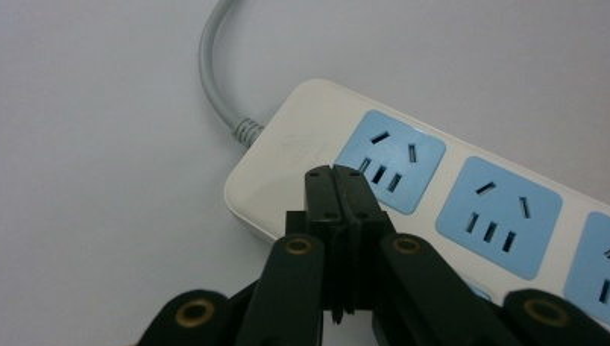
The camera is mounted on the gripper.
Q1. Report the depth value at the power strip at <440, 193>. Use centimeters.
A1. 11.9 centimeters

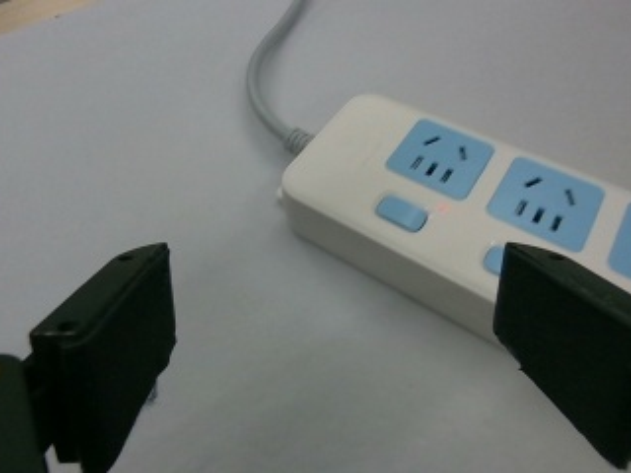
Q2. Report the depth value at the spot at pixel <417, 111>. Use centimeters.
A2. 19.1 centimeters

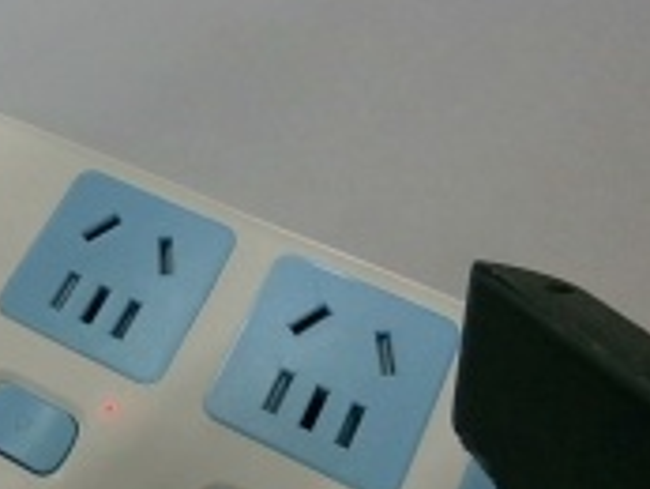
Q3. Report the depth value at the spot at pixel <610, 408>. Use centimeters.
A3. 8.1 centimeters

